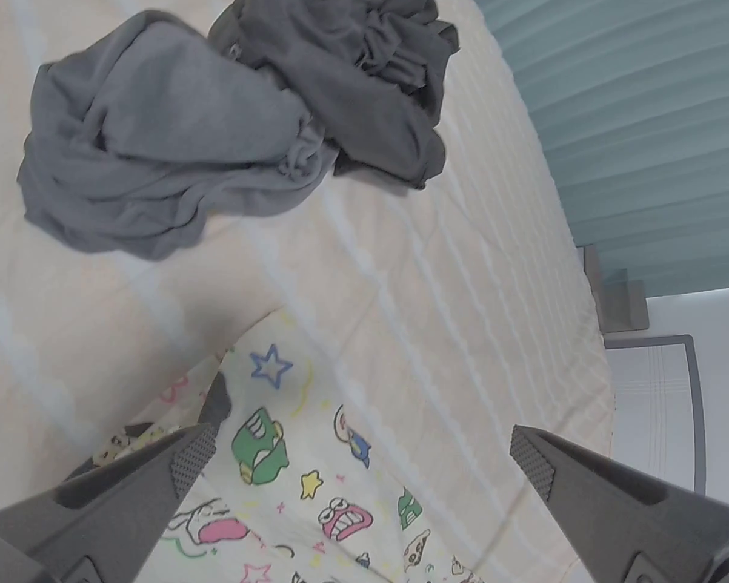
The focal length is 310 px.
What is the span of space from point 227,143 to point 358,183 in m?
0.155

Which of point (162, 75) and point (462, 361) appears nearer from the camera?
point (162, 75)

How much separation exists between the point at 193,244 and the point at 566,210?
1635mm

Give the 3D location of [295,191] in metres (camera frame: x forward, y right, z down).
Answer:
(0.200, -0.046, -0.066)

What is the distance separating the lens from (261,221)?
0.688ft

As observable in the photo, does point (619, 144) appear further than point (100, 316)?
Yes

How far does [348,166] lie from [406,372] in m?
0.196

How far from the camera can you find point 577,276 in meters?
1.007

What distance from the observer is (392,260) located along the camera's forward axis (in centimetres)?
30.3

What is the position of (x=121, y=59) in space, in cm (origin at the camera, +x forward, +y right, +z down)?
(9.8, -11.1, -10.4)

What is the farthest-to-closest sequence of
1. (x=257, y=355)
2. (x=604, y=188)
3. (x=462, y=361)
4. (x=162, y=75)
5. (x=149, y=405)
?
(x=604, y=188), (x=462, y=361), (x=257, y=355), (x=149, y=405), (x=162, y=75)

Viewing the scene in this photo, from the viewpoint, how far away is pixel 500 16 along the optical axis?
0.914 metres

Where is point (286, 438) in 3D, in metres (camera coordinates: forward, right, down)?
(0.187, -0.049, 0.093)

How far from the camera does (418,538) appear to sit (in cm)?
27.1

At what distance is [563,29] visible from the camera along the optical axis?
83.6cm

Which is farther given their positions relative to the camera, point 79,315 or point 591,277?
point 591,277

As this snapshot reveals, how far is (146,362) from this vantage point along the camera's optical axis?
0.496ft

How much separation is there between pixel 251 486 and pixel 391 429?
0.476 ft

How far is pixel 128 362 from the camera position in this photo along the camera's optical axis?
14.5cm

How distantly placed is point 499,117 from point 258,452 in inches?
31.07

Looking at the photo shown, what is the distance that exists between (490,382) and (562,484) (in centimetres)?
38.7

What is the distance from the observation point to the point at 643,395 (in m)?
0.993

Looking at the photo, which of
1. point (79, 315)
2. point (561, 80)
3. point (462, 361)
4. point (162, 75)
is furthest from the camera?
point (561, 80)
